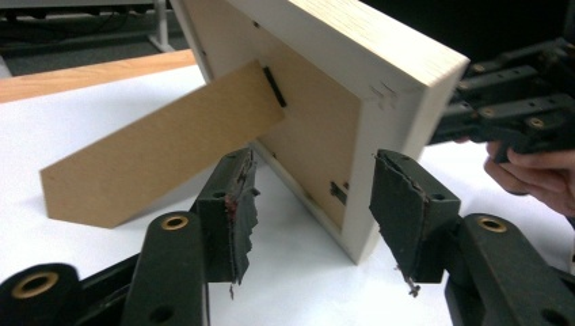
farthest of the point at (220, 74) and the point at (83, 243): point at (220, 74)
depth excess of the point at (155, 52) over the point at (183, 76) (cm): 127.1
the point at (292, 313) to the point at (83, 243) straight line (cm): 16.1
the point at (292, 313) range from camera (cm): 21.1
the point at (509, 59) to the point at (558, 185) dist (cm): 9.7
